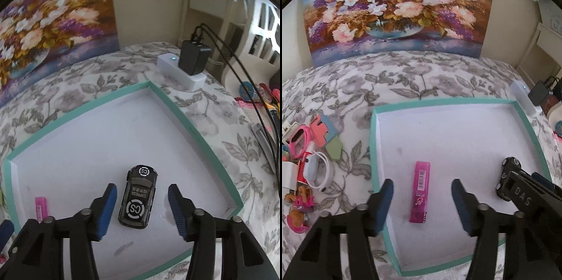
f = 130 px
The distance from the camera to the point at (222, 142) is 18.6 centimeters.
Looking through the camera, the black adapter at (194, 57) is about 18.9 centimeters away.
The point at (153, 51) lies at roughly 33.3 centimeters from the camera.
